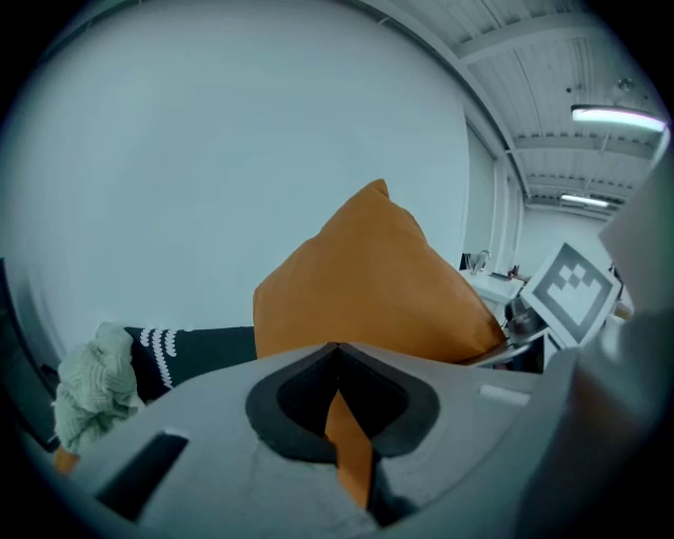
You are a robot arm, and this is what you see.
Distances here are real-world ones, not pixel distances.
(1) For the log: distance between the spot at 296,362 and the spot at 373,127?
Solution: 909 millimeters.
(2) From the camera, how far is the spot at 296,362?
Solution: 79 millimeters.
(3) how far away is the spot at 463,174 from the camera in this shot
Solution: 978 millimeters.
